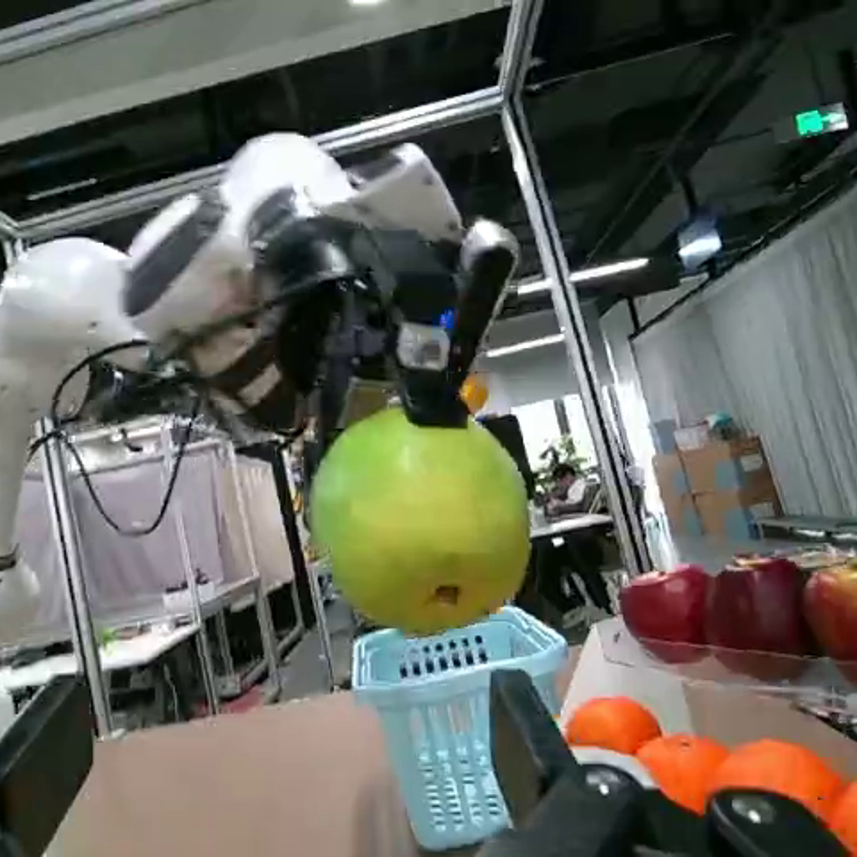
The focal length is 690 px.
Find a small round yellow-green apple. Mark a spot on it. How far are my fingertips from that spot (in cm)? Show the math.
Where the fingertips would meet: pixel (296, 673), depth ~ 15.6 cm
Small round yellow-green apple: pixel (422, 522), depth ~ 27.1 cm
Ahead = object depth - fingertip depth = 27.1 - 15.6 = 11.5 cm
Right of the fingertips ~ 4.3 cm
Down from the fingertips ~ -1.9 cm
Total distance = sqrt(ahead**2 + right**2 + down**2) = sqrt(11.5**2 + 4.3**2 + (-1.9)**2) = 12.4 cm
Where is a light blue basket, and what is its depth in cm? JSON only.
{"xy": [425, 682], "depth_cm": 67.2}
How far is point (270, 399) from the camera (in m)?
0.41
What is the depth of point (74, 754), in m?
0.13
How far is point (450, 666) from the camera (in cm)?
94.5
